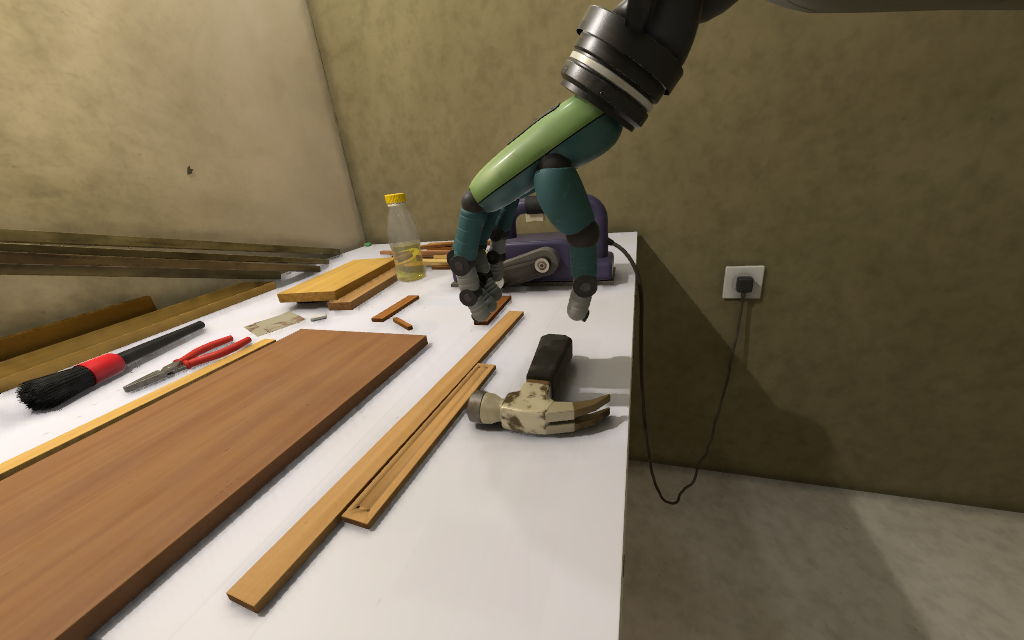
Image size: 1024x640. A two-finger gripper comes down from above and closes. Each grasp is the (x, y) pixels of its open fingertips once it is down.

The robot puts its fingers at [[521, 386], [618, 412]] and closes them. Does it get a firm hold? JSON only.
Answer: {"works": true}

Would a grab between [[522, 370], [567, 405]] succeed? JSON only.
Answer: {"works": true}

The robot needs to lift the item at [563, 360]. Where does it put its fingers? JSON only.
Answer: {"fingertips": [[513, 365], [589, 387]]}

